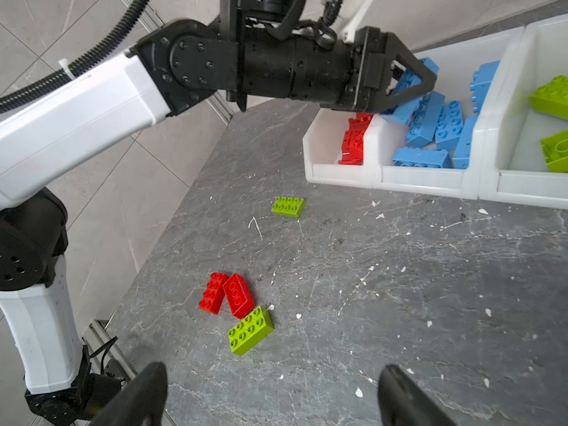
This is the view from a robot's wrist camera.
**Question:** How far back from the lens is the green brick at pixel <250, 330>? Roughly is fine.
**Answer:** approx. 37 cm

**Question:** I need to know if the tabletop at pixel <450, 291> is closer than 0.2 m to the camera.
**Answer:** no

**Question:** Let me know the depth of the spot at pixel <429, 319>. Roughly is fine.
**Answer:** approx. 28 cm

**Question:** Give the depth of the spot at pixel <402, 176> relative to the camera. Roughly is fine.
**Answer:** approx. 35 cm

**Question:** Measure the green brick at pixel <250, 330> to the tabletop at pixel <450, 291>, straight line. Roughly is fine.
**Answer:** approx. 25 cm

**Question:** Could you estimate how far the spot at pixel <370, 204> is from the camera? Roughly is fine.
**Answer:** approx. 40 cm

